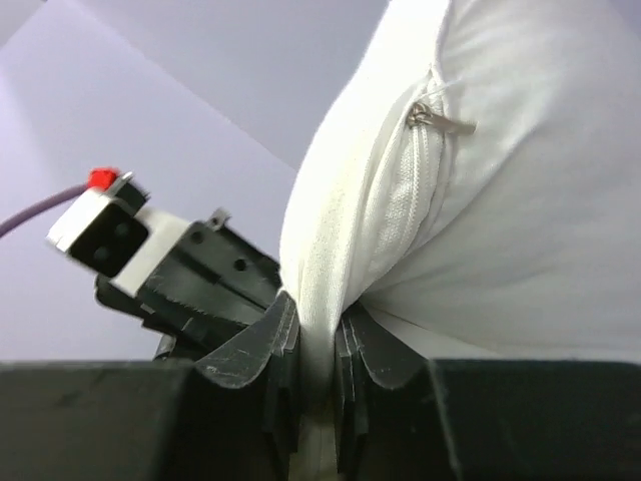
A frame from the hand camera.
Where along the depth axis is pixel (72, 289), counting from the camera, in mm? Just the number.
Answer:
750
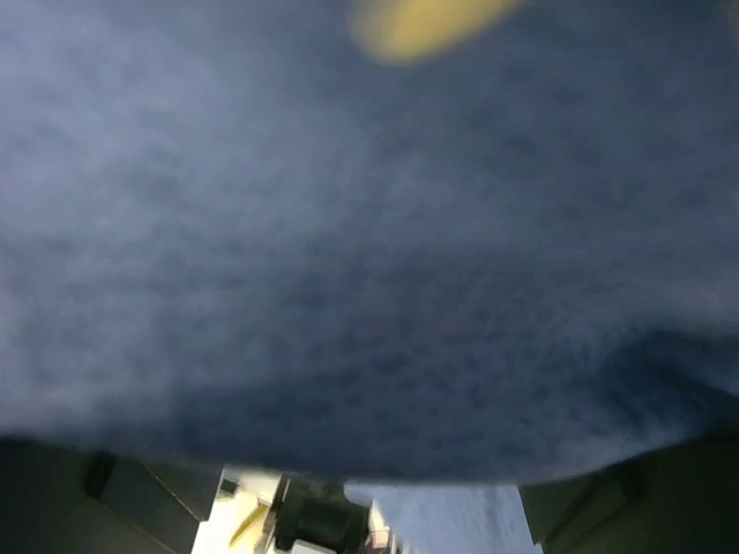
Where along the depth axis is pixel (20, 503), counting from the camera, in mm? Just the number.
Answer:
57
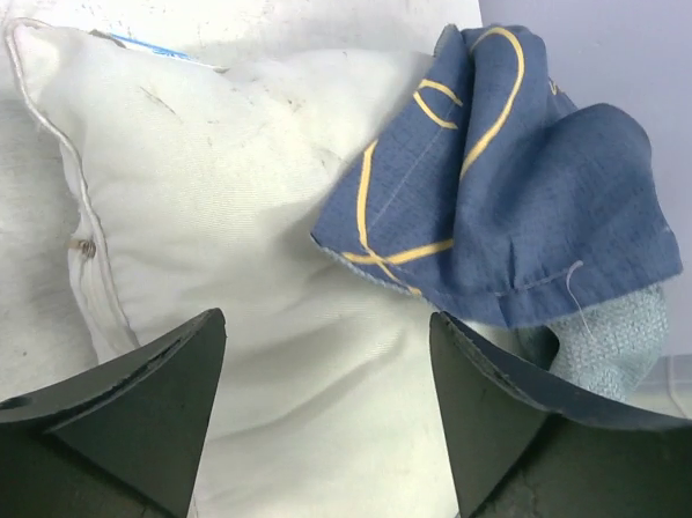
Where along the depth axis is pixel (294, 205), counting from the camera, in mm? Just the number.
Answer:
186
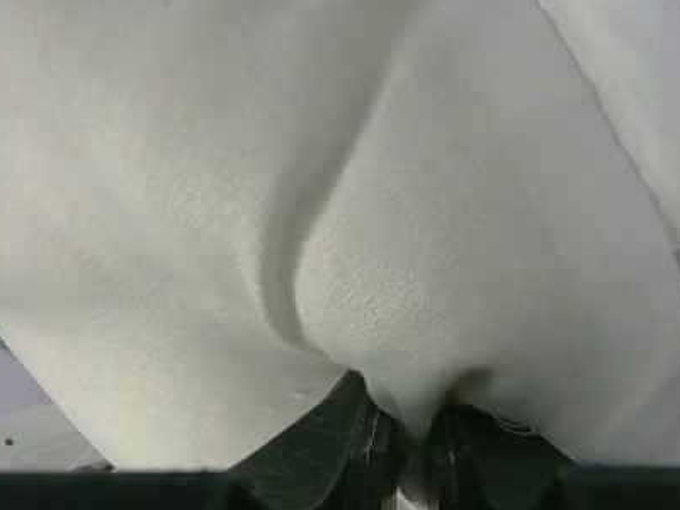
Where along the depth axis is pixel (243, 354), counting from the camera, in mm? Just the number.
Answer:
151
